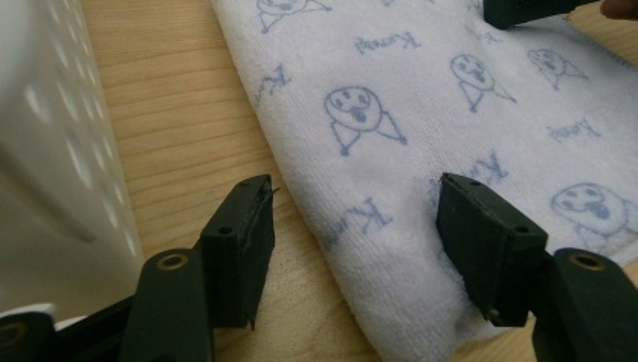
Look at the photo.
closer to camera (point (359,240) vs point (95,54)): point (359,240)
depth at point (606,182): 10 cm
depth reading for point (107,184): 7 cm
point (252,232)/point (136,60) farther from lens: point (136,60)
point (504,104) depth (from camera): 12 cm
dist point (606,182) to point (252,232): 11 cm
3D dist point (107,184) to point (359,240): 6 cm
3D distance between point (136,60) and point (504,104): 15 cm
